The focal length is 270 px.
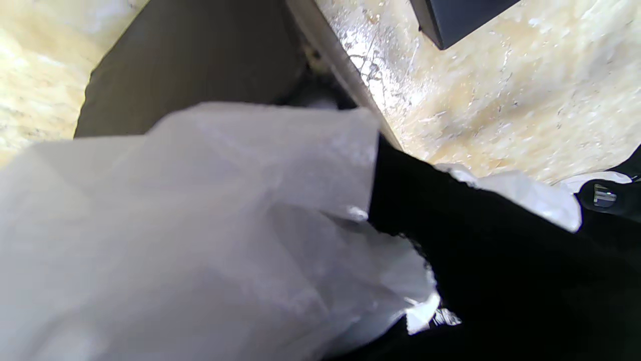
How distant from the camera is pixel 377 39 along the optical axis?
222mm

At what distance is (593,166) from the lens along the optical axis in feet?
1.955

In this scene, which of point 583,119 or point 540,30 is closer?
point 540,30

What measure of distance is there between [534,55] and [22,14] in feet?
1.362

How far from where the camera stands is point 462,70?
0.889 ft

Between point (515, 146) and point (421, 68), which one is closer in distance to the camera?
point (421, 68)

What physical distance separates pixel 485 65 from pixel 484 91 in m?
0.042

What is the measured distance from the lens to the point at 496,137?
1.295ft

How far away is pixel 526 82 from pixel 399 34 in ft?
0.636

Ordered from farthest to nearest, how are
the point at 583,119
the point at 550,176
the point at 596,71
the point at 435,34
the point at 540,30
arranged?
1. the point at 550,176
2. the point at 583,119
3. the point at 596,71
4. the point at 540,30
5. the point at 435,34

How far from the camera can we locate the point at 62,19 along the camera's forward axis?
160 millimetres

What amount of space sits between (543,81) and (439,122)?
4.69 inches

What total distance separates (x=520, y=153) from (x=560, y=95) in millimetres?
134

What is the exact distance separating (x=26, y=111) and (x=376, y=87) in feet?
0.954

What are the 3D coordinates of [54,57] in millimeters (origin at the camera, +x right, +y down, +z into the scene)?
(-168, -81, 177)

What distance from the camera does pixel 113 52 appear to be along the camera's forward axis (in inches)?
6.94

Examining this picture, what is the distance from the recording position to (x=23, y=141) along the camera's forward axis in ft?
0.745

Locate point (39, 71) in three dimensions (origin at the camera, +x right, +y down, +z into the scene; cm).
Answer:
(-18.3, -7.4, 18.3)

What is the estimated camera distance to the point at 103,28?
6.67 inches

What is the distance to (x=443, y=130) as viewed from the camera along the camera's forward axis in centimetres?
35.5

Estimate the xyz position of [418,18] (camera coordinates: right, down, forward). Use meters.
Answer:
(0.085, -0.124, 0.209)

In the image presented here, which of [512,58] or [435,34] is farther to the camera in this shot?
[512,58]

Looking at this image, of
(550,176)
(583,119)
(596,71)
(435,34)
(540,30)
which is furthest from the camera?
(550,176)
